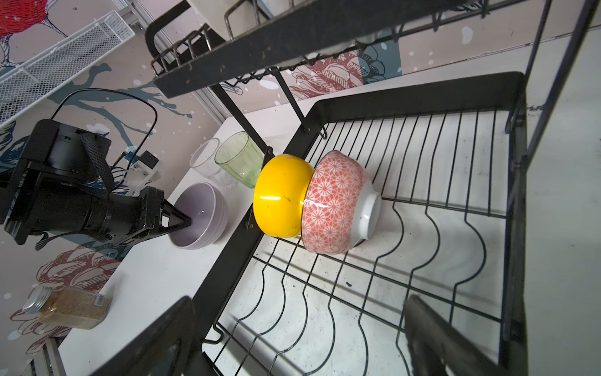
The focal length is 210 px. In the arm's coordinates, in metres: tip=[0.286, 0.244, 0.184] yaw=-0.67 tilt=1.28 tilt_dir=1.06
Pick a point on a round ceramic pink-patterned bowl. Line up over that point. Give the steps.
Round ceramic pink-patterned bowl: at (343, 202)
Where the gripper would land: (378, 356)
Error right in the picture ≈ 0.014 m (as if seen from straight overhead; perspective puts the point's pixel left of the landing spot)
Error up in the picture ≈ 0.098 m
Picture right, in the arm's axes = (cos(yaw), sin(yaw)) = (cos(-0.67), sin(-0.67)) = (0.784, -0.621)
Picture up, in the arm's axes = (-sin(yaw), cos(yaw)) = (0.621, 0.784)
Move = error right · picture right + error up · picture up = 0.014 · (0.784, -0.621) + 0.098 · (0.621, 0.784) = (0.072, 0.068) m
Goal = tip + move = (0.286, 0.244) + (0.072, 0.068) = (0.358, 0.312) m
Distance to move = √(0.072² + 0.068²) = 0.099 m
Lined up before moving (within 0.02 m)? 0.099 ≥ 0.02, so no
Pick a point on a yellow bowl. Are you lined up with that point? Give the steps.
Yellow bowl: at (285, 178)
Where the gripper would land: (378, 356)
Error right in the picture ≈ -0.048 m
Error up in the picture ≈ 0.154 m
Picture right, in the arm's axes = (cos(yaw), sin(yaw)) = (cos(-0.67), sin(-0.67)) = (0.784, -0.621)
Picture up, in the arm's axes = (-sin(yaw), cos(yaw)) = (0.621, 0.784)
Move = error right · picture right + error up · picture up = -0.048 · (0.784, -0.621) + 0.154 · (0.621, 0.784) = (0.058, 0.151) m
Goal = tip + move = (0.286, 0.244) + (0.058, 0.151) = (0.344, 0.395) m
Distance to move = √(0.058² + 0.151²) = 0.162 m
Lined up (within 0.02 m)? 0.162 ≥ 0.02, so no
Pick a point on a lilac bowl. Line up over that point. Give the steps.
Lilac bowl: at (201, 202)
Where the gripper would land: (378, 356)
Error right in the picture ≈ -0.282 m
Error up in the picture ≈ 0.248 m
Picture right, in the arm's axes = (cos(yaw), sin(yaw)) = (cos(-0.67), sin(-0.67)) = (0.784, -0.621)
Picture up, in the arm's axes = (-sin(yaw), cos(yaw)) = (0.621, 0.784)
Move = error right · picture right + error up · picture up = -0.282 · (0.784, -0.621) + 0.248 · (0.621, 0.784) = (-0.067, 0.370) m
Goal = tip + move = (0.286, 0.244) + (-0.067, 0.370) = (0.219, 0.614) m
Distance to move = √((-0.067)² + 0.370²) = 0.376 m
Lined up before moving (within 0.02 m)? 0.376 ≥ 0.02, so no
